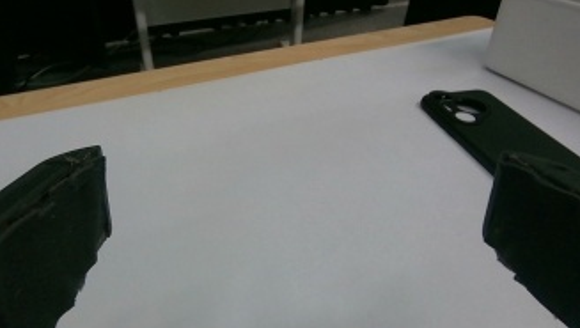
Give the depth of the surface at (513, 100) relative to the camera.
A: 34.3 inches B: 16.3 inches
B: 16.3 inches
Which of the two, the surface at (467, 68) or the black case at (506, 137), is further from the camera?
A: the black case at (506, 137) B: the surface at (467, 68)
B: the surface at (467, 68)
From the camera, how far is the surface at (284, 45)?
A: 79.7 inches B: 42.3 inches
A: 79.7 inches
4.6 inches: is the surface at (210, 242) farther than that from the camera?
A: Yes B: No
A: Yes
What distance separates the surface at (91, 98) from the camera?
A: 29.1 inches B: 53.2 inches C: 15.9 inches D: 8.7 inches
C: 15.9 inches
